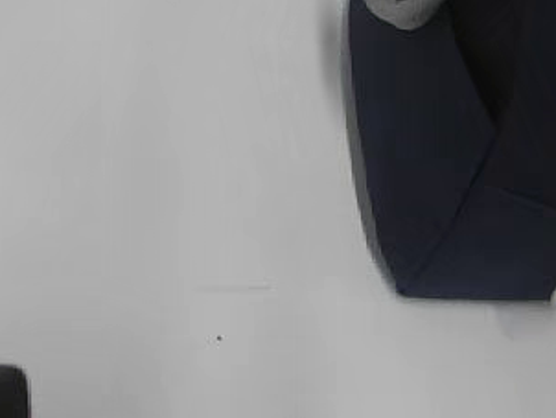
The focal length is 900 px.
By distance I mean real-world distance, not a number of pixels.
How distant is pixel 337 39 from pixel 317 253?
15.8 centimetres

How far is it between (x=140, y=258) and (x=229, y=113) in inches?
4.17

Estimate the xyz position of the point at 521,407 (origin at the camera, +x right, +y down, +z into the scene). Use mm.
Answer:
(108, 88, 394)

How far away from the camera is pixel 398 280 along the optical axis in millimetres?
415

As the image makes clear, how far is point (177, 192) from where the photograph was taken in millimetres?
469

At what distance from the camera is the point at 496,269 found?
383mm

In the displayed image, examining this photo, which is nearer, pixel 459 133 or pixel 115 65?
pixel 459 133

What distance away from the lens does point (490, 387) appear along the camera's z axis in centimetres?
40.0

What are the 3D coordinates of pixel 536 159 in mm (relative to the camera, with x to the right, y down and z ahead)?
(96, -19, 332)

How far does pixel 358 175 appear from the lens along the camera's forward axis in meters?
0.476

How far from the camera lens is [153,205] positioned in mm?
463

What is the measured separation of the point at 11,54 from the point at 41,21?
0.105 feet

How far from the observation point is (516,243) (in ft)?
1.201

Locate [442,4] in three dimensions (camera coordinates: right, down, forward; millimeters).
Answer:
(68, -85, 373)

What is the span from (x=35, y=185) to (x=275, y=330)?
0.487 feet

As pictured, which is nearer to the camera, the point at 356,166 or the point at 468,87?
the point at 468,87

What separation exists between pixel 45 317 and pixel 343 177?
164 millimetres

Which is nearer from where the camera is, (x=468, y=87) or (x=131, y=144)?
(x=468, y=87)

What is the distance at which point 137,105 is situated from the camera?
1.664ft

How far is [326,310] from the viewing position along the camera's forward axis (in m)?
0.425

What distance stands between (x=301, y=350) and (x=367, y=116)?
0.410 feet
